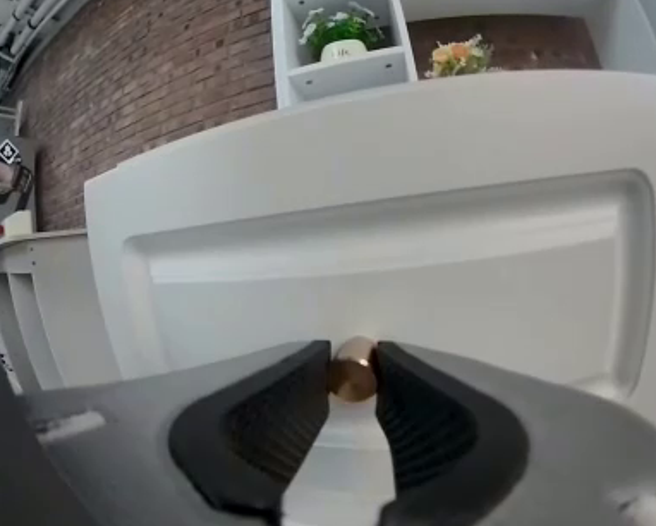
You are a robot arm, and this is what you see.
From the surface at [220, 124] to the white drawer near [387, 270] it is 99.7 centimetres.
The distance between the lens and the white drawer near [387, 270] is 11.4 centimetres.
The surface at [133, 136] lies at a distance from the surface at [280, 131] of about 133.9 centimetres.
